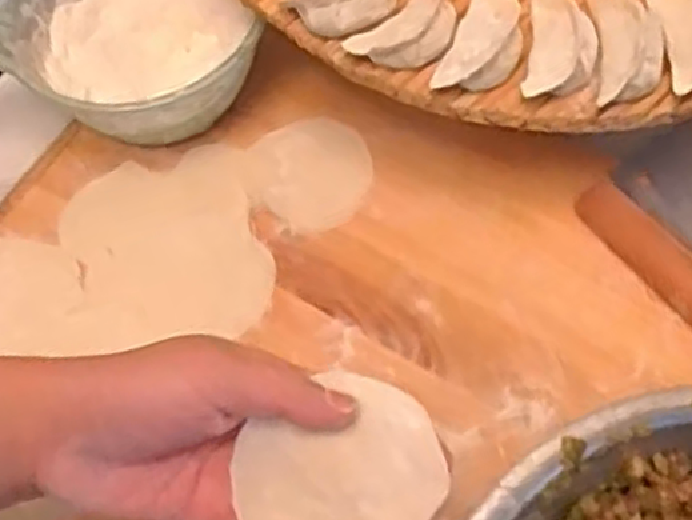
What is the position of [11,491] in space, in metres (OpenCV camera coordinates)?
(-0.121, 0.082, 0.360)

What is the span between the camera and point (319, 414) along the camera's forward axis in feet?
1.183

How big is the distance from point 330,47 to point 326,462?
214 mm

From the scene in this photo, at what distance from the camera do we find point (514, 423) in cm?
52.2

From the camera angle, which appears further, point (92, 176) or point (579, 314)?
point (92, 176)

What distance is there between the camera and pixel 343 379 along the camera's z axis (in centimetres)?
37.7

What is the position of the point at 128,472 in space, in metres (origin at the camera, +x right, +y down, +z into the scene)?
(-0.079, 0.076, 0.362)

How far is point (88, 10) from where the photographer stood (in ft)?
2.004

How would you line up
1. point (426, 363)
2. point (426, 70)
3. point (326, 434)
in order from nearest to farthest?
point (326, 434) → point (426, 70) → point (426, 363)

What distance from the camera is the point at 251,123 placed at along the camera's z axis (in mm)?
613

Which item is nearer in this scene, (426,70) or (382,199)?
(426,70)

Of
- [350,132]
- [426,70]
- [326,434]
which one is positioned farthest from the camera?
[350,132]

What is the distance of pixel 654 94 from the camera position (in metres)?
0.455

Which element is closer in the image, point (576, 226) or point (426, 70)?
point (426, 70)

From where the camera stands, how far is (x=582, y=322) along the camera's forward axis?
541mm

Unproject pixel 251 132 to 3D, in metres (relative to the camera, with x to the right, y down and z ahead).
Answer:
(-0.062, -0.083, 0.612)

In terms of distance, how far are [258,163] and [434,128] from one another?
0.114 metres

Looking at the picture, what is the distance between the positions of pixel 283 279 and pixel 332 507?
212 millimetres

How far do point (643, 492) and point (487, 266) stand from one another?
0.155m

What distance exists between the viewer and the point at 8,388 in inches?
13.92

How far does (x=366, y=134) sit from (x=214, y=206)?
10.6 centimetres

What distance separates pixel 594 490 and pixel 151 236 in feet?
0.964

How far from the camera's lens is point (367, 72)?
1.564ft
